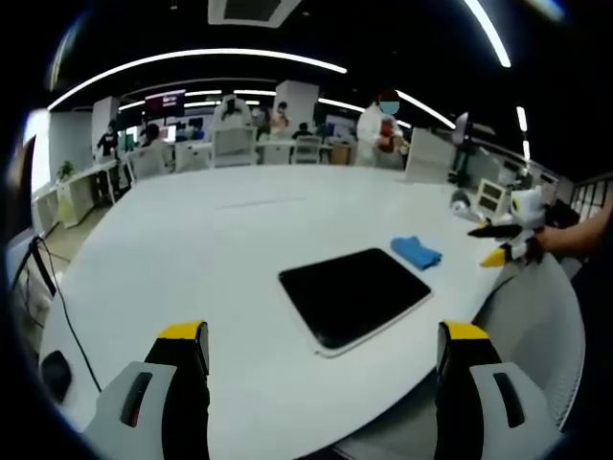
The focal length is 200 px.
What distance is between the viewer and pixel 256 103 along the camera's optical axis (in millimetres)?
4853

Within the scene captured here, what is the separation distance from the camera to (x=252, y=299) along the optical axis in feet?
0.901

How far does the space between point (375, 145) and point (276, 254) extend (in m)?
1.529

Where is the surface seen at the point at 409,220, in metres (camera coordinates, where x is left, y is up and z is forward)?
(-0.299, 0.041, 0.610)

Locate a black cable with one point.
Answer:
[79,343]

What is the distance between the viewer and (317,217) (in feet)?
1.819

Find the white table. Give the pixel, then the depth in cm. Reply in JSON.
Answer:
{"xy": [211, 249], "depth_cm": 36.5}

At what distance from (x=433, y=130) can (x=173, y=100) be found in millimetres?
6397

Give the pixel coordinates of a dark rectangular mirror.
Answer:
(355, 296)

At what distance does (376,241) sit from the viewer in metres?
0.466

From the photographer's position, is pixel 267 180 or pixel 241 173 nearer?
pixel 267 180

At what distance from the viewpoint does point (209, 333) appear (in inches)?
8.21

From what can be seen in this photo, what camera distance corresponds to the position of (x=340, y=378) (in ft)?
0.602

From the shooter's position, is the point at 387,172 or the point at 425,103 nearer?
the point at 387,172

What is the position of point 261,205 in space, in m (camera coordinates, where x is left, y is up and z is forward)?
(0.166, 0.084, 0.587)

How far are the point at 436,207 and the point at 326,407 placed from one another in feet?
2.952

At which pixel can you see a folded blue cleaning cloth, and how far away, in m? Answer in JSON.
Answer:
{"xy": [417, 253], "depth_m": 0.411}

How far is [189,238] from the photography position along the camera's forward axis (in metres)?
0.390

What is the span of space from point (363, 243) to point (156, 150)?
84.18 inches

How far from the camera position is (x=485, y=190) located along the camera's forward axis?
37.28 inches

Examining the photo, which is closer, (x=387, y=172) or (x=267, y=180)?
(x=267, y=180)
